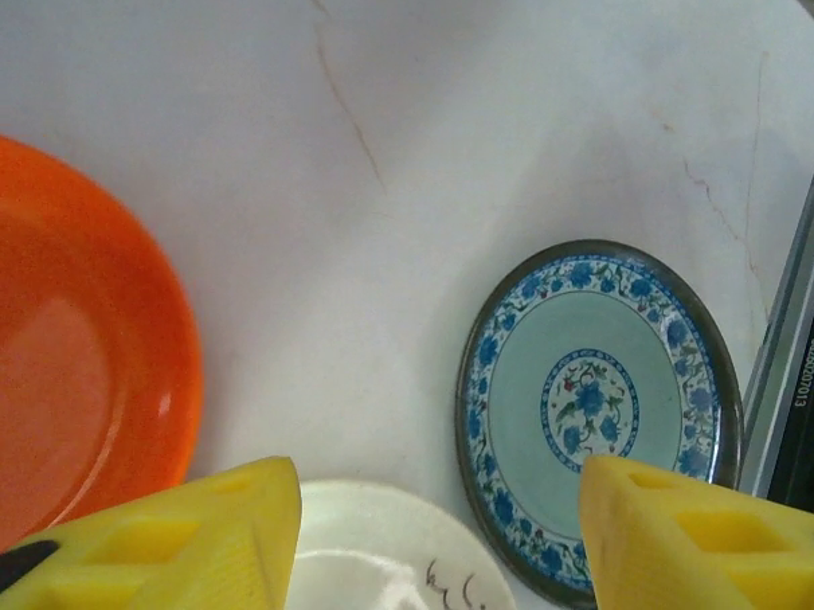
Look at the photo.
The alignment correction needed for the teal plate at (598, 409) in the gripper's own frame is 71 mm right and 76 mm down.
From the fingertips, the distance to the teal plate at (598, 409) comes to 156 mm.
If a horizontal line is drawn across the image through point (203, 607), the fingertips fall above it.
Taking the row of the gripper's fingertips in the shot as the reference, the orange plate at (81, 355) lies above it.
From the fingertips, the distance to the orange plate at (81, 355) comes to 125 mm.
